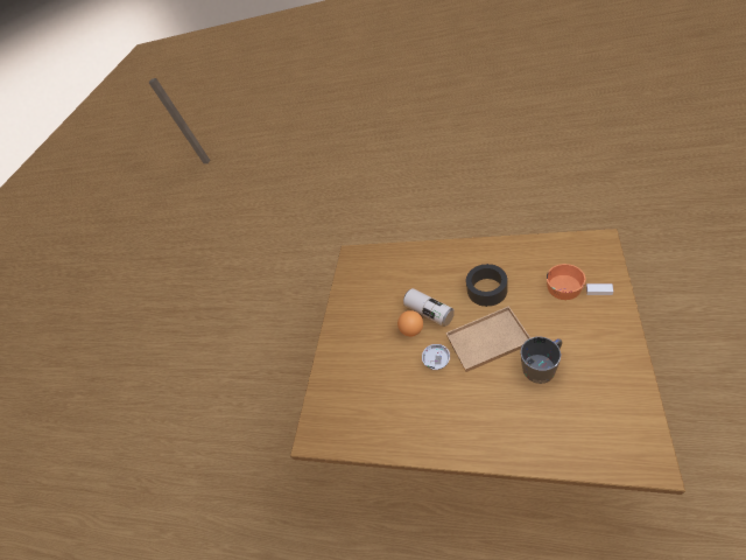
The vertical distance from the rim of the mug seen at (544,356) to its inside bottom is 7 cm.
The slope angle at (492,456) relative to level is 0°.
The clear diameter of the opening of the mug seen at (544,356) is 8 cm.
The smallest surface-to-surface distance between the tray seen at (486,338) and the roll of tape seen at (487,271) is 3 cm.
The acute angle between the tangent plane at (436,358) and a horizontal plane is 0°.
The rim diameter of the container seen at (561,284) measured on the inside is 8 cm.
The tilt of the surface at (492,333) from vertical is 90°.
